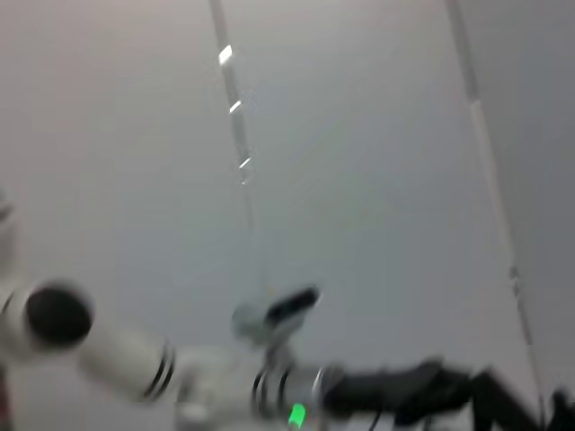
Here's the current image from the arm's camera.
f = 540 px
What is the true 3D distance from the spot at pixel 48,257 to the spot at pixel 384,21?
a) 531.9 centimeters b) 135.5 centimeters c) 68.4 centimeters d) 268.5 centimeters
c)
The spot at pixel 384,21 closer than the spot at pixel 81,390?
a) Yes b) No
b)
Which one's further back, the spot at pixel 363,58 or the spot at pixel 48,257?
a) the spot at pixel 48,257 b) the spot at pixel 363,58
b)
Where along the depth axis is the spot at pixel 293,167, counting from the camera?
a) 89.8 centimeters b) 178.5 centimeters c) 251.7 centimeters d) 126.6 centimeters
a)
How far apart are the spot at pixel 81,390 and the spot at pixel 293,167 in real space, point to point?
a) 28.6 centimeters b) 46.8 centimeters
b)
the camera and the spot at pixel 39,384 more than 100 centimeters apart?
a) Yes b) No
b)
Can you tell how far the spot at pixel 31,207 is from the camera?
a) 49.8 centimeters b) 83.1 centimeters
b)
